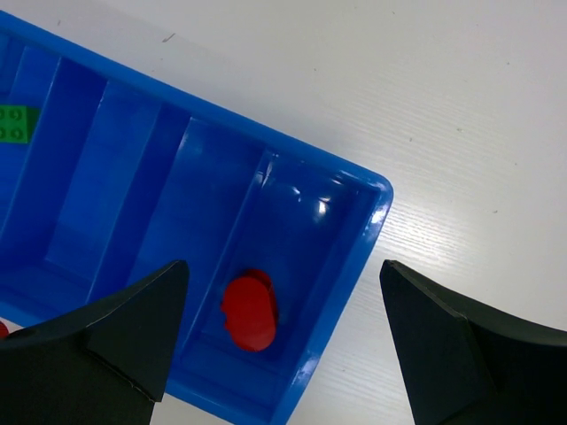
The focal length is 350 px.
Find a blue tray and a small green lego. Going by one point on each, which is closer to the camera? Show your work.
Blue tray: pixel (136, 176), depth: about 25.9 cm
Small green lego: pixel (19, 119), depth: about 29.5 cm
Depths: 25.9 < 29.5
Closer to the camera: blue tray
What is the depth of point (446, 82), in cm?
29.1
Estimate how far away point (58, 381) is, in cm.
6.4
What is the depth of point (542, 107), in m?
0.289
